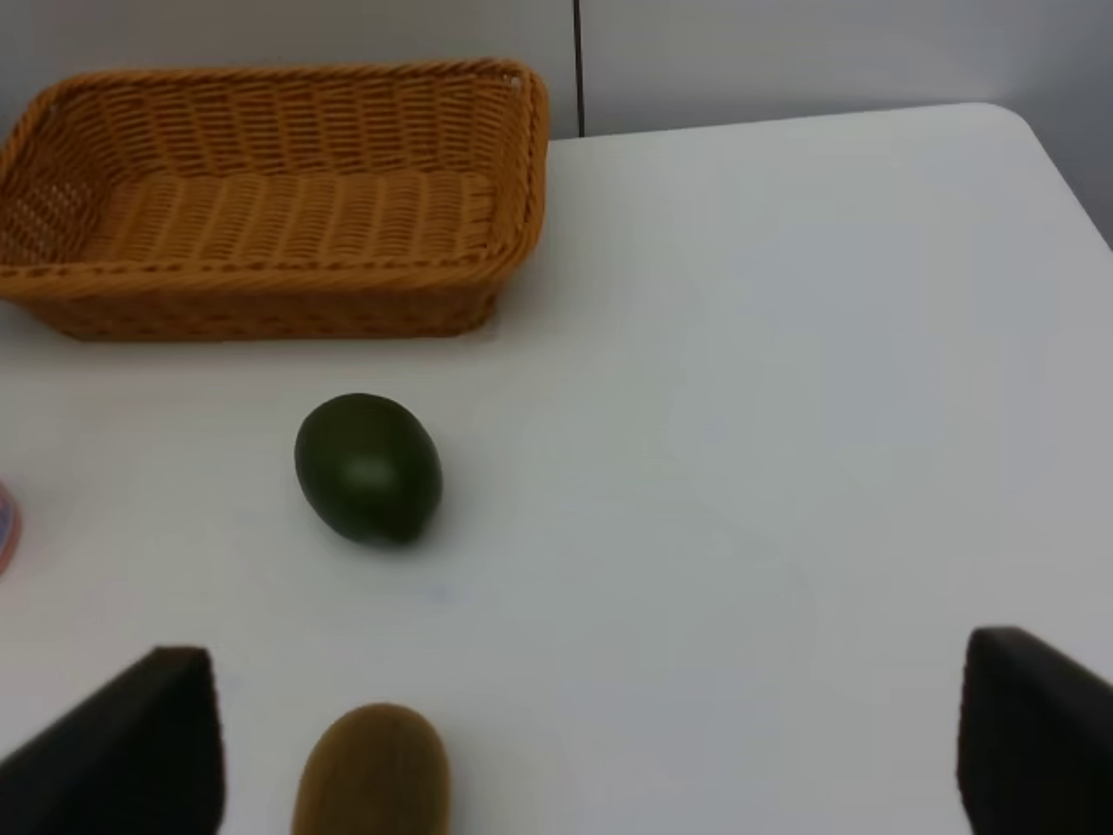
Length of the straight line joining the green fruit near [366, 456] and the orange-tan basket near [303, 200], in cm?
28.1 cm
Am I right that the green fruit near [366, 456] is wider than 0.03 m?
yes
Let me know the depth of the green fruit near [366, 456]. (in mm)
431 mm
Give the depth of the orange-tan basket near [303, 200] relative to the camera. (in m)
0.654 m
